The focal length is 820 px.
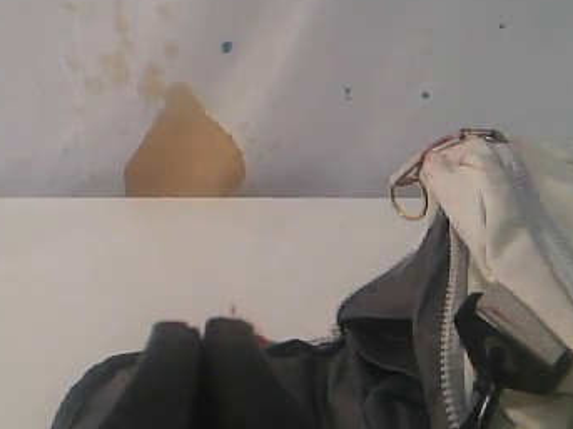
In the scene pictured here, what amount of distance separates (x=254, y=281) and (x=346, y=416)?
0.664 feet

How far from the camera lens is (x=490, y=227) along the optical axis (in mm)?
381

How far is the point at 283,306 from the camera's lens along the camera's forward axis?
23.72 inches

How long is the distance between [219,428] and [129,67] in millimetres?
678

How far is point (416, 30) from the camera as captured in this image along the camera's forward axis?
2.469 feet

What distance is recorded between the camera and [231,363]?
0.332 feet

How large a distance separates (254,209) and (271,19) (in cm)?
17.5

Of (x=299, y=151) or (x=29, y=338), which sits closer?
(x=29, y=338)

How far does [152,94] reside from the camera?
75.1 cm

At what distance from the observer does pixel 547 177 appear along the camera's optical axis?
1.381 feet

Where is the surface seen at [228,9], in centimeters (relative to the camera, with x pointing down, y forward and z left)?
(-18.3, 72.2, 5.1)

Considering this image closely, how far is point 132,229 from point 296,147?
7.30 inches

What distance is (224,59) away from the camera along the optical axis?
0.74 m

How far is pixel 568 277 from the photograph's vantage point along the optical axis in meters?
0.36

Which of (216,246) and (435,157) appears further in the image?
(216,246)

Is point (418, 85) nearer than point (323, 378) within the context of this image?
No

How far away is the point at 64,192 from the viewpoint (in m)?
0.79

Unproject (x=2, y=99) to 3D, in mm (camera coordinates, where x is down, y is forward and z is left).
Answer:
(-106, 734, 262)

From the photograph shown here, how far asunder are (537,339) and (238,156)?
0.47 m

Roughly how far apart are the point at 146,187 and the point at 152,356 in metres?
0.70

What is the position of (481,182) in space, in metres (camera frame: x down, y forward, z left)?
(-0.015, 0.398, -0.090)
